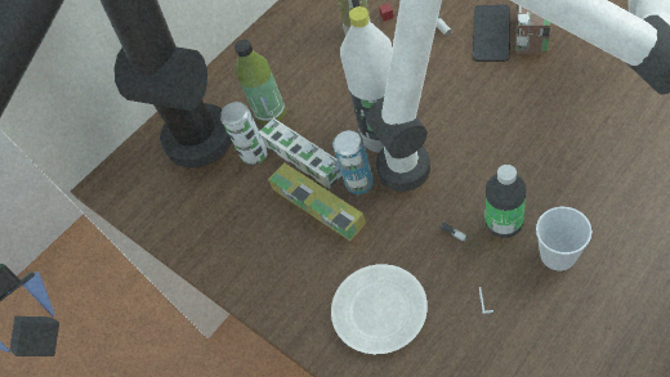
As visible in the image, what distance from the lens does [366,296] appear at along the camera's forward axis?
115.8 cm

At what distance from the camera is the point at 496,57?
1391 mm

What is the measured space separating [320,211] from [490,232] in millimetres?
305

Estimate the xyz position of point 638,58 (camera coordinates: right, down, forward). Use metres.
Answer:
(0.416, -0.179, 0.910)

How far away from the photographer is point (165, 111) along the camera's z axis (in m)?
1.285

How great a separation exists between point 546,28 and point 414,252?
0.528m

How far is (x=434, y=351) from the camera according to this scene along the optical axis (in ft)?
3.560

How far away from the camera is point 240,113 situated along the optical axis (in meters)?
1.260

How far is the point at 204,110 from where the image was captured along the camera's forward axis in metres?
1.337

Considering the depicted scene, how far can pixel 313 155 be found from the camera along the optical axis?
1297mm

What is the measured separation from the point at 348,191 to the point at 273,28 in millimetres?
481

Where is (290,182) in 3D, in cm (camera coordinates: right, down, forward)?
(-8.0, -1.1, 127.6)

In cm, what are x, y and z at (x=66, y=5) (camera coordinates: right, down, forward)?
(-44.7, -30.5, 122.0)

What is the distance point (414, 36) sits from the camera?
3.292 ft

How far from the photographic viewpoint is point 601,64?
52.83 inches
